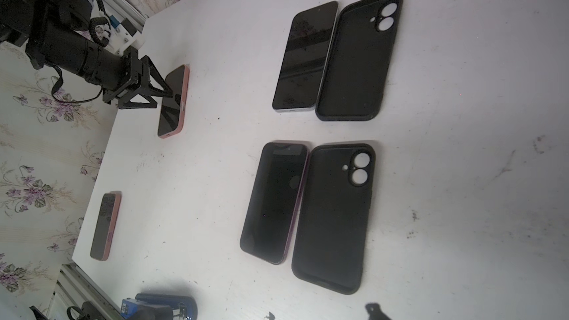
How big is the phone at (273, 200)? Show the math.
Physical span ≈ 14.6 cm
Endpoints: (260, 258), (287, 143)
Apparent span = √((287 - 260)² + (258 - 143)²) = 118 px
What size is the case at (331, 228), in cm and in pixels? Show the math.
Physical span ≈ 15.2 cm
Endpoints: (324, 286), (342, 144)
Apparent span = √((342 - 324)² + (286 - 144)²) = 143 px
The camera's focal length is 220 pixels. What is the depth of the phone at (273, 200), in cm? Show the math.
Depth = focal length · physical span / apparent span = 220 · 14.6 / 118 = 27.2 cm
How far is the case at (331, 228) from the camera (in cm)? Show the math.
Depth = focal length · physical span / apparent span = 220 · 15.2 / 143 = 23.4 cm
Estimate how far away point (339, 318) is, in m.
0.230
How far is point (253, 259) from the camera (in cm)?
30.2
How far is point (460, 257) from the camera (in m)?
0.190
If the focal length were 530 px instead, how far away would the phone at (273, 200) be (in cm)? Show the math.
Depth = focal length · physical span / apparent span = 530 · 14.6 / 118 = 65.6 cm
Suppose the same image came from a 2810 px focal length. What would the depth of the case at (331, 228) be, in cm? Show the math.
Depth = focal length · physical span / apparent span = 2810 · 15.2 / 143 = 298.7 cm
